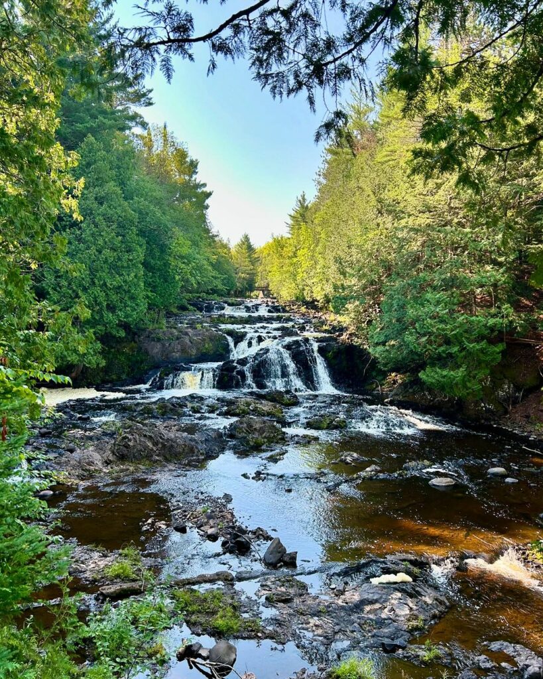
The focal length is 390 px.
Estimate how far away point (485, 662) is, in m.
4.242
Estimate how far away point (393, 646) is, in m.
4.465
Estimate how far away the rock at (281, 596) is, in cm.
529.7
